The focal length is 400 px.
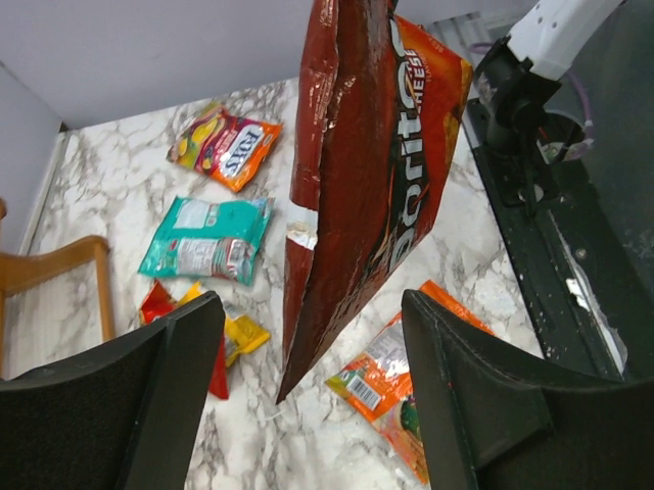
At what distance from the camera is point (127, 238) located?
2.033 feet

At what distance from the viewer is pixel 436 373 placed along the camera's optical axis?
0.314 ft

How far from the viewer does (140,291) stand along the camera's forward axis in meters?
0.567

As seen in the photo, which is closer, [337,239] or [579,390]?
[579,390]

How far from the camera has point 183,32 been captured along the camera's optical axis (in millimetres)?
681

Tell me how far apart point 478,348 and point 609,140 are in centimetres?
58.7

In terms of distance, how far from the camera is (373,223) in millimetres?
163

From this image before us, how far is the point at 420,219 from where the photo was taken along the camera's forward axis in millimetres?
220

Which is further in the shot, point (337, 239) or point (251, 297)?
point (251, 297)

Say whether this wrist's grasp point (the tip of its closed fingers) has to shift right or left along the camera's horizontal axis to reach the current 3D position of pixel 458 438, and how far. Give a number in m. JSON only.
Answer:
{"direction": "right", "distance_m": 0.033}

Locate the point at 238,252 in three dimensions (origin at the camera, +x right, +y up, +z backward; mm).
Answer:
(-120, -3, -524)

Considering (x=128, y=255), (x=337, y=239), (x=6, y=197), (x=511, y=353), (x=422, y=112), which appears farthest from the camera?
(x=6, y=197)

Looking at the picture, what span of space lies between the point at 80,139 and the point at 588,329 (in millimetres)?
883

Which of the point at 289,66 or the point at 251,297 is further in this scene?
the point at 289,66

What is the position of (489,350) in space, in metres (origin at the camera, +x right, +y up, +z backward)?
(0.035, -0.022, -0.088)

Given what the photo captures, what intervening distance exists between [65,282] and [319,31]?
634 millimetres

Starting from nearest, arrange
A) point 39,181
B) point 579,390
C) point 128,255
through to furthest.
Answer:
point 579,390, point 128,255, point 39,181

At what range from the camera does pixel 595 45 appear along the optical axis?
2.022 feet

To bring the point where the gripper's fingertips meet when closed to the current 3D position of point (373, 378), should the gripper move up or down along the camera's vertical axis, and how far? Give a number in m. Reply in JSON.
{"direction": "down", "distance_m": 0.113}

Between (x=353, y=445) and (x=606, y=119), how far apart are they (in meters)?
0.544

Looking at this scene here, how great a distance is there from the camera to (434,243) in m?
0.514

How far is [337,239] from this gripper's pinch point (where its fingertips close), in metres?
0.026

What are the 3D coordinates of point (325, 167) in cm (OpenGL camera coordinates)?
(-0.2, 2.7, -12.9)

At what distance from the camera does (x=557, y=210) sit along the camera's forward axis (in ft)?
1.643

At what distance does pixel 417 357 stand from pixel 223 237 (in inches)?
17.88

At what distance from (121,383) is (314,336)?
87mm

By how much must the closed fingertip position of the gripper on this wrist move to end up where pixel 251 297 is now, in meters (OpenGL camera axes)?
(-0.097, -0.044, -0.379)
